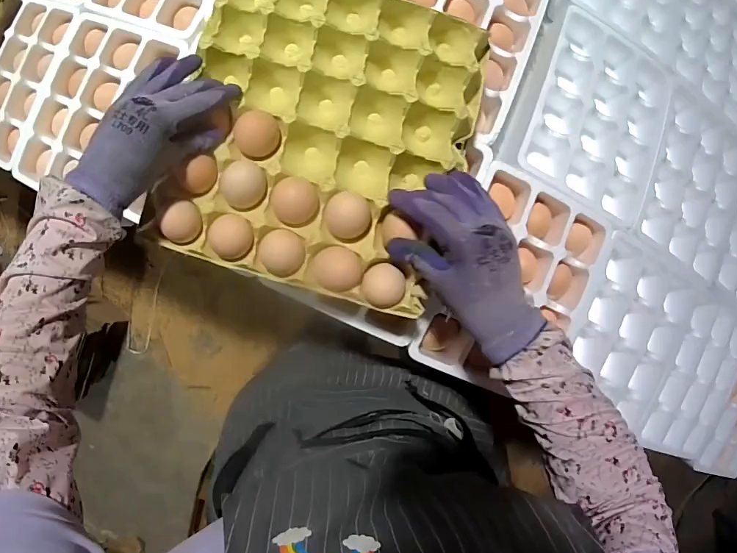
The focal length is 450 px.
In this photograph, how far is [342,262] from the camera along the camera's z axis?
0.402 m

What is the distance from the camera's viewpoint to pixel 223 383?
1.353 metres

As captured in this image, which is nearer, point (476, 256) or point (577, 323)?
point (476, 256)

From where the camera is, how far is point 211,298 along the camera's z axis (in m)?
1.309

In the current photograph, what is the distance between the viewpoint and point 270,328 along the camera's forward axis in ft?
4.269

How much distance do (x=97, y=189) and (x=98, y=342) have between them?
1.136m

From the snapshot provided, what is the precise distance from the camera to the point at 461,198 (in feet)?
1.180

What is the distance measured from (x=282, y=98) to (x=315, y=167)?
85 mm

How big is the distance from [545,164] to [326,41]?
0.319m

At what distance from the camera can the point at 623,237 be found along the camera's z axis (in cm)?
50.6

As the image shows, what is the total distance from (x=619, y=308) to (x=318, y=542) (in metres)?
0.473

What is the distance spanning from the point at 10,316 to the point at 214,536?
8.29 inches

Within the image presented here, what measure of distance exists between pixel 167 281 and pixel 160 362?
0.279m

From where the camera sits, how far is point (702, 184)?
1.663ft

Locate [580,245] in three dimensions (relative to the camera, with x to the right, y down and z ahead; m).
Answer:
(0.280, -0.036, 0.545)

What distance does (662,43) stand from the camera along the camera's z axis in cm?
48.0

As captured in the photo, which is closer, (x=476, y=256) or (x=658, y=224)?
(x=476, y=256)

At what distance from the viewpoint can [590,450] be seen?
32.0 centimetres

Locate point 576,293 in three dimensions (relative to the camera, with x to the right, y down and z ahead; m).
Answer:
(0.259, 0.024, 0.518)

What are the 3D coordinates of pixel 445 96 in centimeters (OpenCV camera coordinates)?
(8.1, -17.8, 42.5)
